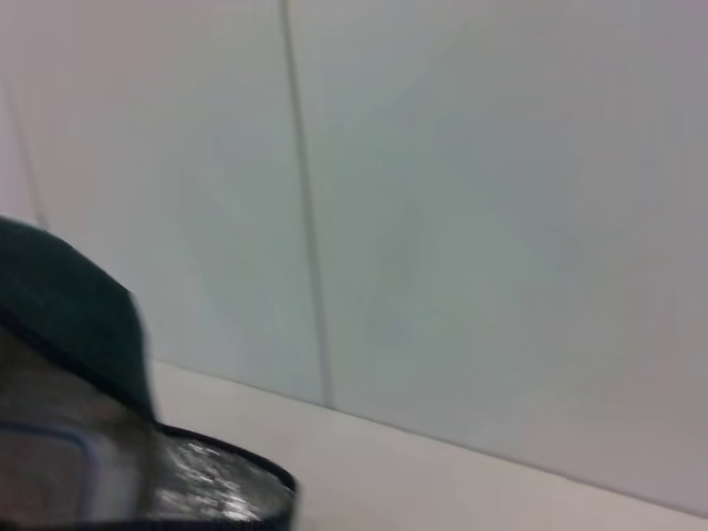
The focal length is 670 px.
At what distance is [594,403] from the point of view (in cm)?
39.8

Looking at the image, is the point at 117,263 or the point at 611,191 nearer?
the point at 611,191

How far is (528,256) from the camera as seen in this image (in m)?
0.389

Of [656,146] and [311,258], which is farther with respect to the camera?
[311,258]

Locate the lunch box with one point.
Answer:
(50, 466)

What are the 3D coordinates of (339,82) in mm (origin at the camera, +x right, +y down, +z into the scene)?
(-14, -117, 425)

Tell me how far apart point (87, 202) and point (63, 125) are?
71mm

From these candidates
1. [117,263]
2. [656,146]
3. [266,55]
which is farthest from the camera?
[117,263]

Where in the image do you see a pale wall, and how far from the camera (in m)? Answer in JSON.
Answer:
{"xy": [465, 199], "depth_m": 0.400}

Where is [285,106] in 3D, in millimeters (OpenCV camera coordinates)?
(-51, -110, 460)

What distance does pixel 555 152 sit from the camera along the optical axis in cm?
35.8

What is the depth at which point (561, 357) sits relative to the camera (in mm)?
399

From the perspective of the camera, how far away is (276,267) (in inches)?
20.34

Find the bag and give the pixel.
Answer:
[77, 321]

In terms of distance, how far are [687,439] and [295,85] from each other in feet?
1.053

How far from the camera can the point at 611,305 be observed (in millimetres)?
371

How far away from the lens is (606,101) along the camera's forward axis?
33.5cm

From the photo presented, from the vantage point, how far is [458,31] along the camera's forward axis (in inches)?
14.41

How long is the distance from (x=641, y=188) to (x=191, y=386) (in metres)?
0.410

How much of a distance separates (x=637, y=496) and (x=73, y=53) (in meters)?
0.533
